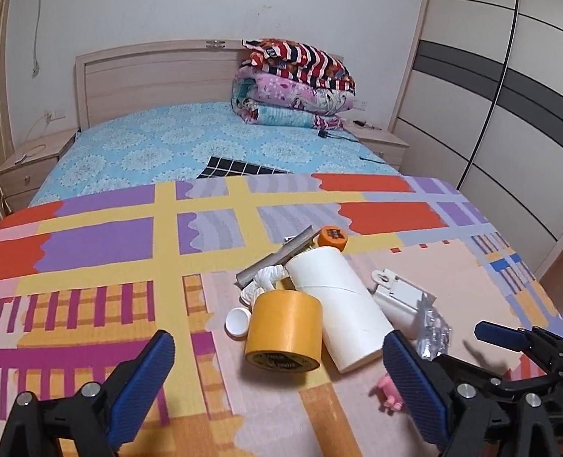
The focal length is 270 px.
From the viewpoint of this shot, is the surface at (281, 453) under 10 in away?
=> Yes
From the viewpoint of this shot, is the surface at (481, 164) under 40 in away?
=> No
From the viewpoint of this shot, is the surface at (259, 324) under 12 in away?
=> Yes
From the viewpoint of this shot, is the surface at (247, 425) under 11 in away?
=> Yes
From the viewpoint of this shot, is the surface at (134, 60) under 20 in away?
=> No
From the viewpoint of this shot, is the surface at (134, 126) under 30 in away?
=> No
